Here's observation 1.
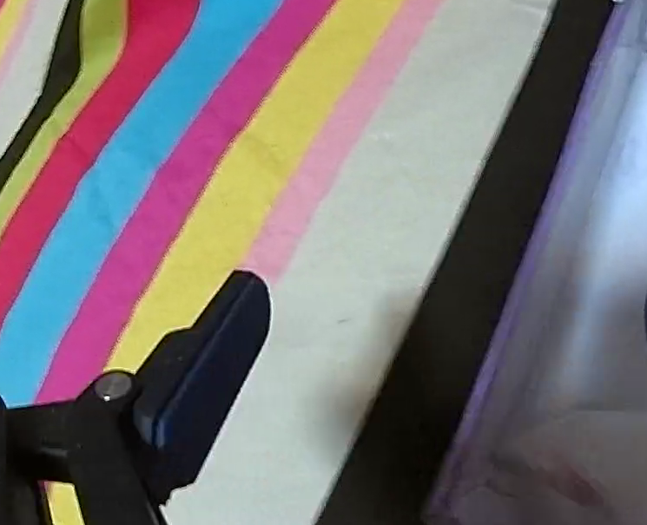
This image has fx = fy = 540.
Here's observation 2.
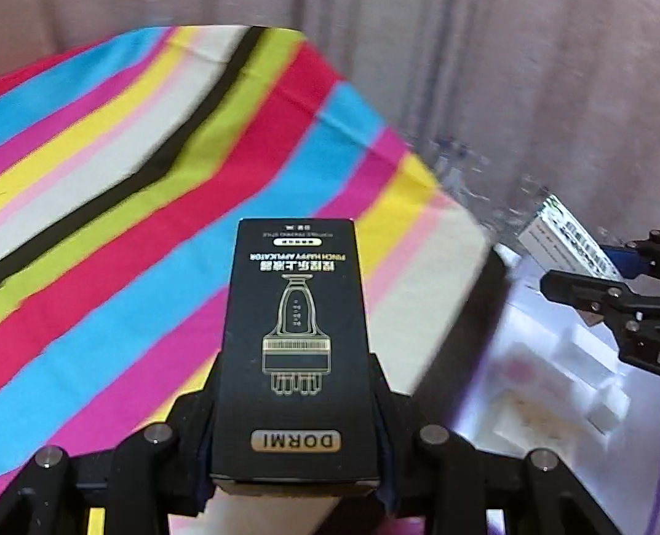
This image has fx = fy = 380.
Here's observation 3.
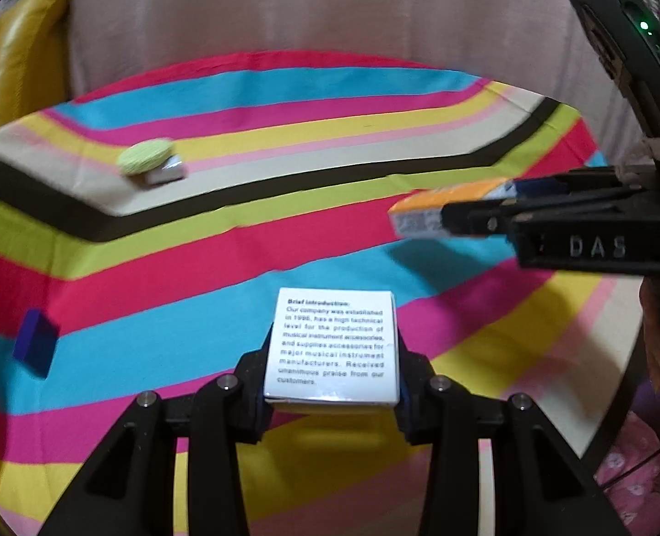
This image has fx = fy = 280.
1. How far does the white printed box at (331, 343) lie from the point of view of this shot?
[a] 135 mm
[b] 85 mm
[b] 85 mm
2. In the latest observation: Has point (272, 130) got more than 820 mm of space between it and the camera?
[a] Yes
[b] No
[b] No
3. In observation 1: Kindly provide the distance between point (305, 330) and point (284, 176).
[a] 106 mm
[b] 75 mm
[b] 75 mm
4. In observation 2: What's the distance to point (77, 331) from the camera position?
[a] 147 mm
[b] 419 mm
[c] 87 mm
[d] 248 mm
[d] 248 mm
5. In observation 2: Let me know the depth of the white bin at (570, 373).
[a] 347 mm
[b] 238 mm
[a] 347 mm
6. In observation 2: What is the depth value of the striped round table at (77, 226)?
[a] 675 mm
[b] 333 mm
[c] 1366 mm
[b] 333 mm
